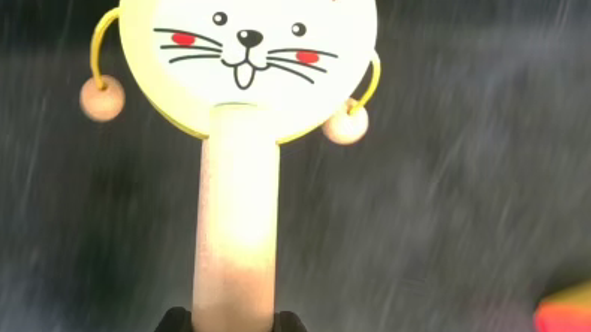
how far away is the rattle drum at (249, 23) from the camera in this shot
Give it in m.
0.095m
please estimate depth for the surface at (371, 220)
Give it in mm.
248mm
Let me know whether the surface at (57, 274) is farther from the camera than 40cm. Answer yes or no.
No
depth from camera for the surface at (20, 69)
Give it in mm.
198mm
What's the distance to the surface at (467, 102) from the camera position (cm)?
28.2cm
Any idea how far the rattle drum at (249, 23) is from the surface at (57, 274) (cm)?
14.9cm
